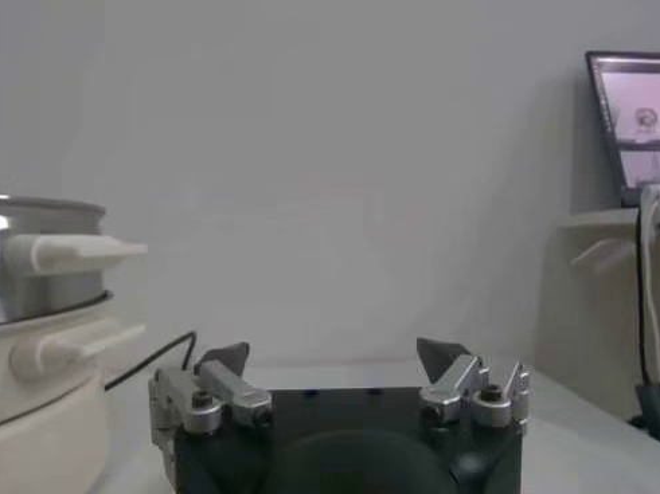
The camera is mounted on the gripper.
**Question:** Estimate depth: the spot at 90,61.
Options: 63.4 cm | 29.9 cm | 14.1 cm
**Answer:** 63.4 cm

**Question:** Distance of the spot at 504,102 from the lens?
Options: 67.1 cm | 38.1 cm
**Answer:** 67.1 cm

**Question:** I want to know how far the spot at 70,140 is from the camera.
Options: 270.0 cm | 30.9 cm | 131.0 cm | 63.6 cm
**Answer:** 63.6 cm

